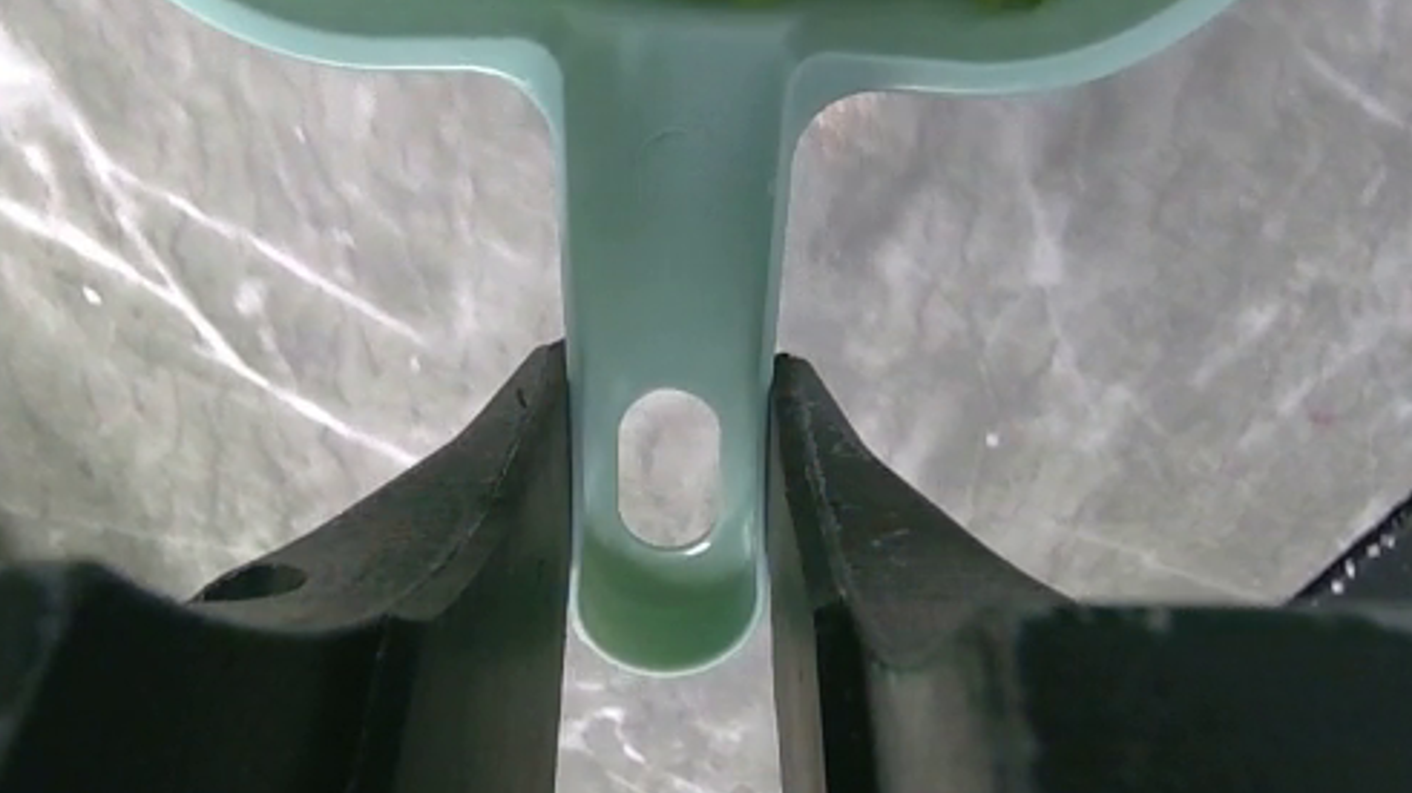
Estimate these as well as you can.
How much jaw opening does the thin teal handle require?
0.024 metres.
